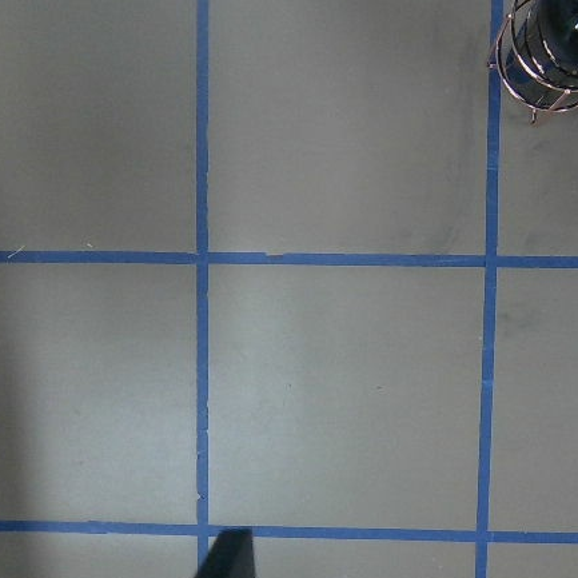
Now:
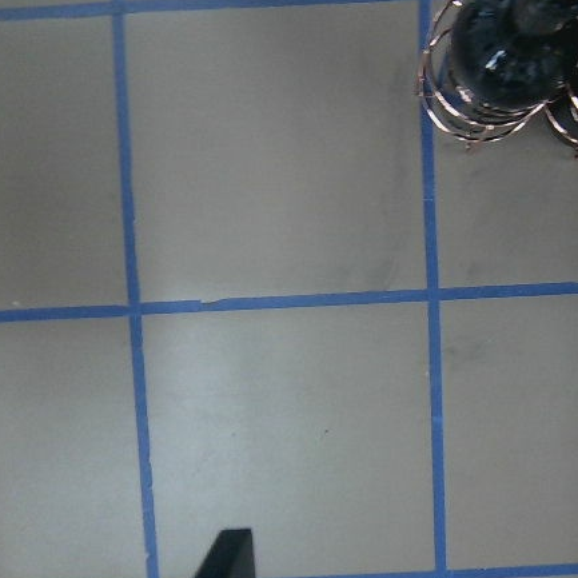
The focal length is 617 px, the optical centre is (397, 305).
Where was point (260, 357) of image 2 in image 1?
[320, 311]
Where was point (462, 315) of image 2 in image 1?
[518, 283]
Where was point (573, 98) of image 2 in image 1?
out of view
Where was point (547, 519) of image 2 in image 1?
out of view
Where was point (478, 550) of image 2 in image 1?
[518, 514]
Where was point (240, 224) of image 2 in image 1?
[309, 182]
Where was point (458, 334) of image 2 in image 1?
[512, 301]
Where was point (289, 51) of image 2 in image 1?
[367, 18]
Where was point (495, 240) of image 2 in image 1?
[555, 212]
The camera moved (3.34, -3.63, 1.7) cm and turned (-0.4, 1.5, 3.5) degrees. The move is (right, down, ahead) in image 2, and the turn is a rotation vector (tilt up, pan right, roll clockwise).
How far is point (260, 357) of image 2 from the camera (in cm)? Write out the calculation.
In image 1: (320, 311)
Lens distortion: small
Without the rotation = (320, 311) rotated by (0.4, -1.5, -3.5) degrees = (304, 312)
Shift in y = 312 - 357 = -45 px
Pixels from centre = 312 - 305 = 7 px
Depth = (focal length · move down - pixels from centre · move ahead) / shift = (617 · (-3.63) - 7 · 1.7) / (-45) = (-2239.71 - 11.9) / (-45) = -2251.61 / (-45) = 50.0 cm
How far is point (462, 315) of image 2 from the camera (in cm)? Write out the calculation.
In image 1: (518, 283)
Lens distortion: small
Without the rotation = (518, 283) rotated by (0.4, -1.5, -3.5) degrees = (500, 272)
Shift in y = 272 - 315 = -43 px
Pixels from centre = 272 - 305 = -33 px
Depth = (focal length · move down - pixels from centre · move ahead) / shift = (617 · (-3.63) - (-33) · 1.7) / (-43) = (-2239.71 - (-56.1)) / (-43) = -2183.61 / (-43) = 50.8 cm
